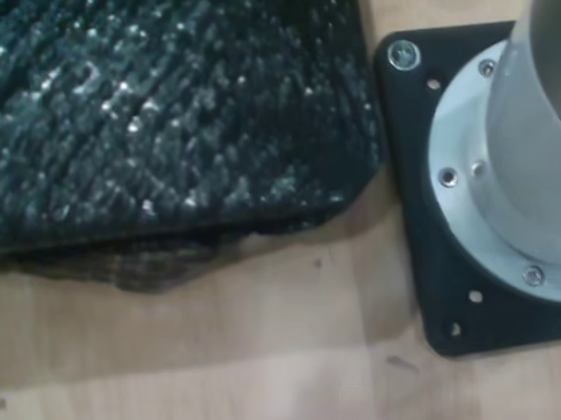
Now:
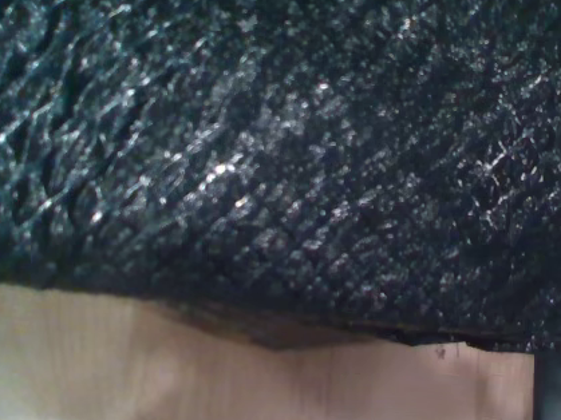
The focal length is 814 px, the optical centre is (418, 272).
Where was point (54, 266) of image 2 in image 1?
out of view
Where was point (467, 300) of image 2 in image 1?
[215, 191]
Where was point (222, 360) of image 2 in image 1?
[117, 314]
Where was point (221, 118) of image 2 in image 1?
out of view
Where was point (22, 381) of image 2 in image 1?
out of view
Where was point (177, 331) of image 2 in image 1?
[72, 299]
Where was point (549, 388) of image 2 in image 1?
[425, 270]
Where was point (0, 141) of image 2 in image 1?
out of view
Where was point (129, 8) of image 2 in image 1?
out of view
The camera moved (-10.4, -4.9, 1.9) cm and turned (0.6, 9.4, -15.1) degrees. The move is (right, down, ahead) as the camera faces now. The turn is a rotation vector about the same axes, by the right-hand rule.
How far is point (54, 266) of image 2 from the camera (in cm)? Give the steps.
Match in image 1: out of view, so can't triangulate
Depth by eye ~ 18.3 cm
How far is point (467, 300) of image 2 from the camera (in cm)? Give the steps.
Match in image 1: (215, 191)
Lens distortion: small
Corrected for the turn = (215, 191) rotated by (-0.6, -9.4, 15.1) degrees = (97, 125)
Shift in x = 97 - 467 = -370 px
Pixels from centre = 97 - 418 = -321 px
Depth = (focal length * move right - pixels from centre * move ahead) / shift = (814 * (-10.4) - (-321) * 1.9) / (-370) = (-8465.6 - (-609.9)) / (-370) = -7855.7 / (-370) = 21.2 cm
